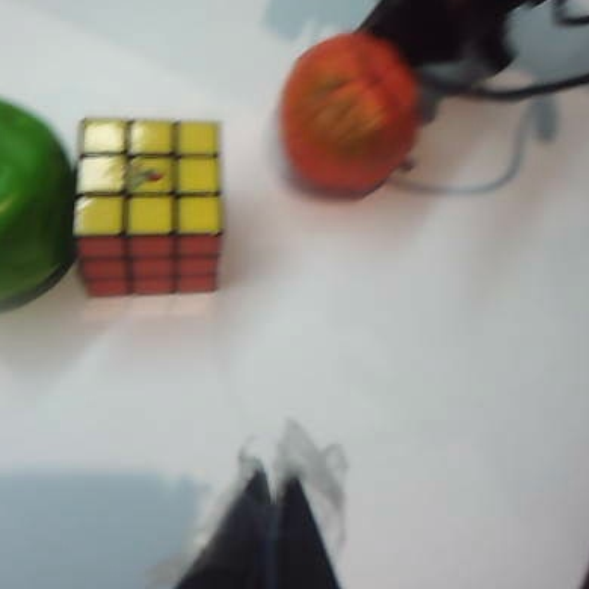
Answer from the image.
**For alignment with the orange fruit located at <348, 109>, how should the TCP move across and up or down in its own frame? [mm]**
Right 11 mm, down 26 mm

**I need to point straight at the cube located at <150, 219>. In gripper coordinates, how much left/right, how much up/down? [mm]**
Left 67 mm, down 49 mm

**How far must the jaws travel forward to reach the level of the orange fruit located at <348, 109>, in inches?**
Around 9.4 in

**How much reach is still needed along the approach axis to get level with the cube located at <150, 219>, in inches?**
Around 6.8 in

